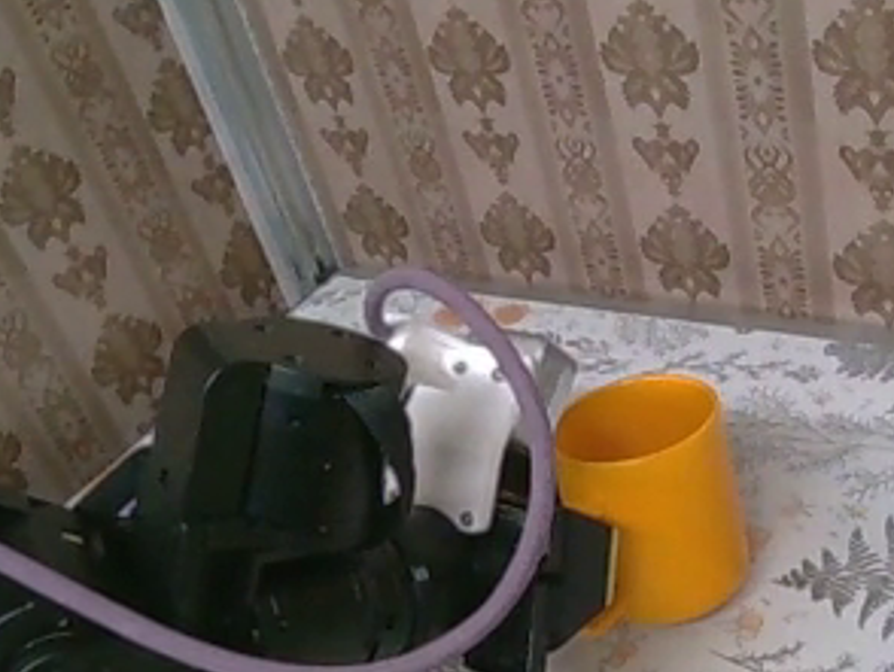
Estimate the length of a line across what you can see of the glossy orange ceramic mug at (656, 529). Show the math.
Physical size ~ 11.4 cm
Edge pixels: (626, 380), (676, 621)
Size in the image = sqrt((676 - 626)**2 + (621 - 380)**2) = 246 px
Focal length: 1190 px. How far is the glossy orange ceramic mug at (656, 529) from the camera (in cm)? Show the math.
Depth = focal length * physical size / size in the image = 1190 * 11.4 / 246 = 55.1 cm
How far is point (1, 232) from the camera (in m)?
0.801
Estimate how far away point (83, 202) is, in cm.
84.6
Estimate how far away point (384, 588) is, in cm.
40.6
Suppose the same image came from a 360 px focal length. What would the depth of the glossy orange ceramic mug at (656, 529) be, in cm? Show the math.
Depth = focal length * physical size / size in the image = 360 * 11.4 / 246 = 16.7 cm
